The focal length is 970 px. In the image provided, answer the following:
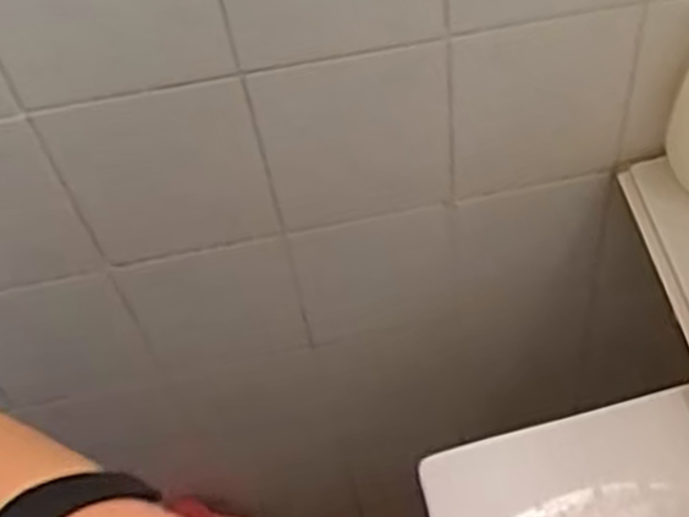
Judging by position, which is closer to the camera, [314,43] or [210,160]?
[314,43]

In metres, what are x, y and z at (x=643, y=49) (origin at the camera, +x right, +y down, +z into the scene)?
(0.228, -0.159, 0.716)

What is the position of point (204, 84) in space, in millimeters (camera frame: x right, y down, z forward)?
(-98, -122, 685)

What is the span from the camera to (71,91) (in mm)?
673

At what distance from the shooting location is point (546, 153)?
2.641 feet

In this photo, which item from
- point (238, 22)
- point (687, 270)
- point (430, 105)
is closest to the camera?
point (238, 22)

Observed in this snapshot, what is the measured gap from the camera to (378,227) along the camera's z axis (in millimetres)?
864

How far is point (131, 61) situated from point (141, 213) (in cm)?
17.2

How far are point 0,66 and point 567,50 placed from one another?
39.7cm

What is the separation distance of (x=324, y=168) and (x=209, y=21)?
18.7cm

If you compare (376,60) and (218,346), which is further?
(218,346)

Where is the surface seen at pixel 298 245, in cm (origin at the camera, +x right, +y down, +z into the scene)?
(-3.9, -1.3, 86.5)

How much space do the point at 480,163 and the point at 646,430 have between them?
0.817 ft

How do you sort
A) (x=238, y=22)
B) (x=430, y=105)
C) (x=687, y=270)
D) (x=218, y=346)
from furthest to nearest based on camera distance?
(x=218, y=346), (x=687, y=270), (x=430, y=105), (x=238, y=22)

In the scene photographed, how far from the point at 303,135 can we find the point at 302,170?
0.140 feet

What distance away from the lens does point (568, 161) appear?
0.817 metres

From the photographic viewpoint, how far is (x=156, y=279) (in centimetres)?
87.0

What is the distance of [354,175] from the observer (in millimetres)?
799

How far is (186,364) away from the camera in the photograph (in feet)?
3.193

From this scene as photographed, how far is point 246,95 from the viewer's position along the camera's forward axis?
0.701m

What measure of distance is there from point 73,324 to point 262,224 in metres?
0.199

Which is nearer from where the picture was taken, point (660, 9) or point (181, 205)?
point (660, 9)

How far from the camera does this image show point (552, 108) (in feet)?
2.481
